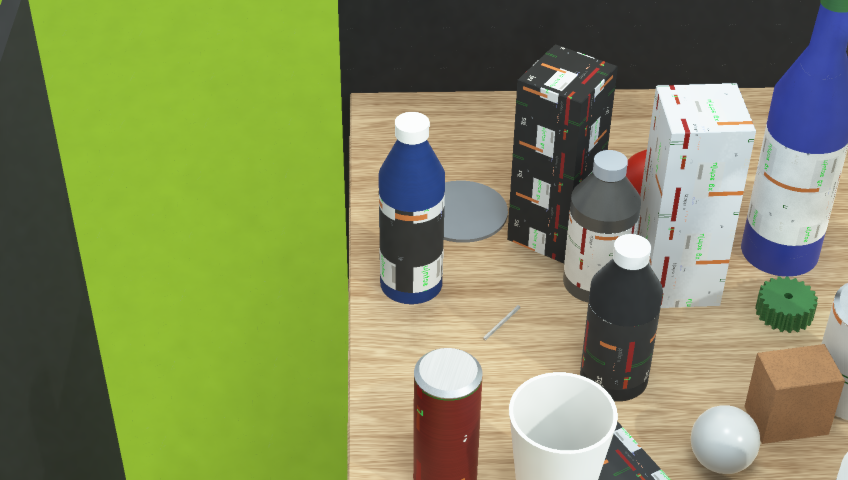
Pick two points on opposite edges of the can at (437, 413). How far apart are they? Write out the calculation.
Physical size ≈ 5.1 cm
Endpoints: (414, 413), (480, 414)
Size in pixels = √((480 - 414)² + (414 - 413)²) = 66 px
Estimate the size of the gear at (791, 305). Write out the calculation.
Physical size ≈ 5.2 cm
Endpoints: (758, 297), (814, 311)
Size in pixels = √((814 - 758)² + (311 - 297)²) = 58 px
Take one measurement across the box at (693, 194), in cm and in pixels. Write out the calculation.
Physical size ≈ 9.5 cm
Endpoints: (642, 187), (741, 201)
Size in pixels = √((741 - 642)² + (201 - 187)²) = 100 px
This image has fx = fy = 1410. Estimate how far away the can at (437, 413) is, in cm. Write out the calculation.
Depth = focal length · physical size / size in pixels = 1410 · 5.1 / 66 = 109.0 cm
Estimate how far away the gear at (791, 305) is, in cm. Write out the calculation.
Depth = focal length · physical size / size in pixels = 1410 · 5.2 / 58 = 126.4 cm
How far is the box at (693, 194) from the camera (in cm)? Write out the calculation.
Depth = focal length · physical size / size in pixels = 1410 · 9.5 / 100 = 133.9 cm
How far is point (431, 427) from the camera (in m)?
1.093
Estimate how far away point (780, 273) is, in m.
1.362
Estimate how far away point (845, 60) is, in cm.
123.2
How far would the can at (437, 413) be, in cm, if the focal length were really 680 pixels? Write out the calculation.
Depth = focal length · physical size / size in pixels = 680 · 5.1 / 66 = 52.5 cm
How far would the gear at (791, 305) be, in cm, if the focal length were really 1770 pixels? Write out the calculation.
Depth = focal length · physical size / size in pixels = 1770 · 5.2 / 58 = 158.7 cm
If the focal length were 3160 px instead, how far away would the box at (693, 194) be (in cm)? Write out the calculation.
Depth = focal length · physical size / size in pixels = 3160 · 9.5 / 100 = 300.2 cm
